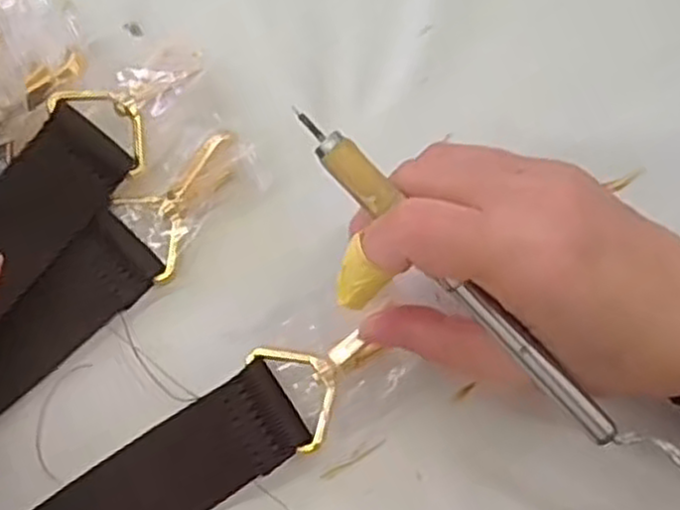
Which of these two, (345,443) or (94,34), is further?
(94,34)

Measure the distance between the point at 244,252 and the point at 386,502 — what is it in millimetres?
110

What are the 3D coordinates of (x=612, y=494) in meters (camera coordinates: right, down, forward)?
(0.095, 0.084, 0.276)

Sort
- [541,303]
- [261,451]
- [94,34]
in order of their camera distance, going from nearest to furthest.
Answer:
[541,303] < [261,451] < [94,34]

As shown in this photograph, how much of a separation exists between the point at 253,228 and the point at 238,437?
3.36 inches

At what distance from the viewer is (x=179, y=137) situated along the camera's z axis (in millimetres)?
307

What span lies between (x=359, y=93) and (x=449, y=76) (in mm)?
39

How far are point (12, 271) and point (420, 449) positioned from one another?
0.16 m

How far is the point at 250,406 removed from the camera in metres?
0.28

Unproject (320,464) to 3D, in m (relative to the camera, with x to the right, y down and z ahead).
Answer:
(-0.007, 0.074, 0.273)

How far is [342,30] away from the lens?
34.6cm

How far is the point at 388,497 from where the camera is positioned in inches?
10.80

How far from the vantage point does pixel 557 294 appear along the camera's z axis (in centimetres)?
22.6

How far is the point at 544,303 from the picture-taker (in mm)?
228

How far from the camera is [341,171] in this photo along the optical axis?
0.23 m

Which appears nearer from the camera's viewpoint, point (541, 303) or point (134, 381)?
point (541, 303)

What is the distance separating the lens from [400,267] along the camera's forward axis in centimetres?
22.5

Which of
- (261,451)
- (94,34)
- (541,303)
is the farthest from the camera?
(94,34)

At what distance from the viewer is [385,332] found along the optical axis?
0.26 metres

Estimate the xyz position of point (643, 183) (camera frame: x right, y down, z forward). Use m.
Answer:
(0.125, -0.030, 0.327)

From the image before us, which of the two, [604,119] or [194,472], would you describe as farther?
[604,119]

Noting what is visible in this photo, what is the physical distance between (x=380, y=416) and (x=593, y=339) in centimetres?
8.4

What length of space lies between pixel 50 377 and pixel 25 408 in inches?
0.54
